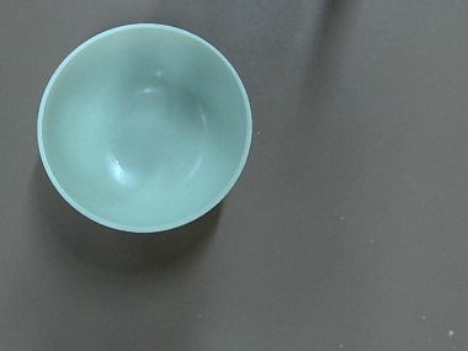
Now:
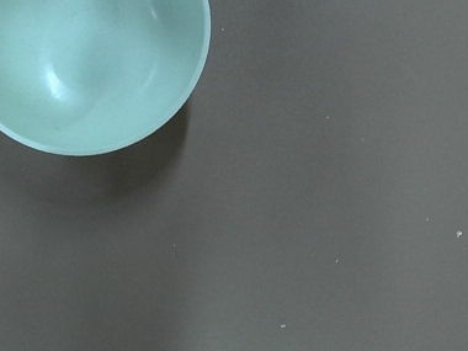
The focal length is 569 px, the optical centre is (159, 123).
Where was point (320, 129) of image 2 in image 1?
[335, 228]
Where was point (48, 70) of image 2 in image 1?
[108, 153]
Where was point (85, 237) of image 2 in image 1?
[124, 300]
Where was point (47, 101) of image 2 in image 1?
[105, 179]
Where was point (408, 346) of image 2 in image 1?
out of view
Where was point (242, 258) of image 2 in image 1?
[258, 334]
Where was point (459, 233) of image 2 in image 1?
[451, 332]
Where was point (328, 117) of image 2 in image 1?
[343, 218]
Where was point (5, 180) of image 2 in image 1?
[61, 243]
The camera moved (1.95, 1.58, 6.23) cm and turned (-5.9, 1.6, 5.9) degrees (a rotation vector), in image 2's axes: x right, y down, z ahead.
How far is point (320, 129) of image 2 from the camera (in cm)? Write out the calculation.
Same point in image 1: (335, 228)
Lens distortion: small
Without the rotation = (335, 228) rotated by (5.9, -1.6, -5.9) degrees = (322, 150)
Shift in y = 150 - 129 = 21 px
Pixels from centre = 150 - 123 = 27 px
Depth = (focal length * move down - pixels from centre * move ahead) / shift = (569 * 1.58 - 27 * 6.23) / 21 = (899.02 - 168.21) / 21 = 730.81 / 21 = 34.8 cm
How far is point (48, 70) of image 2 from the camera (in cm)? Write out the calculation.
Same point in image 1: (108, 153)
Lens distortion: small
Without the rotation = (108, 153) rotated by (5.9, -1.6, -5.9) degrees = (92, 100)
Shift in x = 92 - 48 = 44 px
Pixels from centre = 92 - 159 = -67 px
Depth = (focal length * move right - pixels from centre * move ahead) / shift = (569 * 1.95 - (-67) * 6.23) / 44 = (1109.55 - (-417.41)) / 44 = 1526.96 / 44 = 34.7 cm
